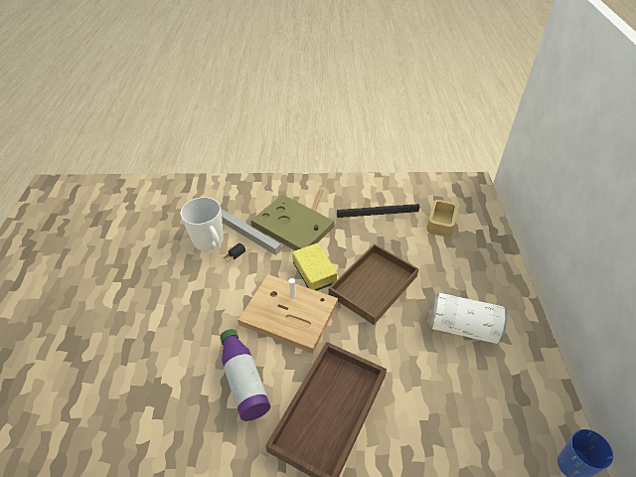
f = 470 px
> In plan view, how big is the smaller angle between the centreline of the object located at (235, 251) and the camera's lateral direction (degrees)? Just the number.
48
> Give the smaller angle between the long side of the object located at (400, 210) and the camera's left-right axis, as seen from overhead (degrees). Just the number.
5
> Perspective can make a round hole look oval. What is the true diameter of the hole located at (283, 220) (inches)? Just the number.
1.1
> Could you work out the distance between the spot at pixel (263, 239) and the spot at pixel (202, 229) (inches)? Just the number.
5.1
